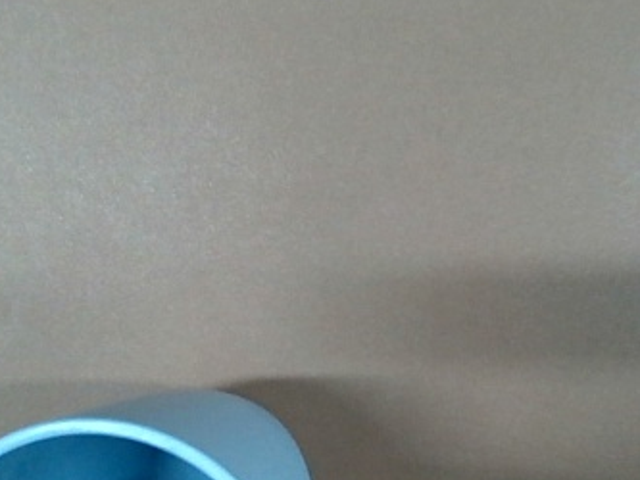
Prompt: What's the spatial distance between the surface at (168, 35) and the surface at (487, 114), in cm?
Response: around 9.9 cm

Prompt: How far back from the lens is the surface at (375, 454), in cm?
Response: around 22.8 cm

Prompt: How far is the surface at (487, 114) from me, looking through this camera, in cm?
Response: around 22.7 cm

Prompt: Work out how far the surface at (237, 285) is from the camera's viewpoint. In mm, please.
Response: around 231 mm

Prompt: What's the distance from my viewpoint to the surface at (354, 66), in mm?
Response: around 230 mm

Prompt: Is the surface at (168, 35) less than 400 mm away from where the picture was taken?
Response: yes

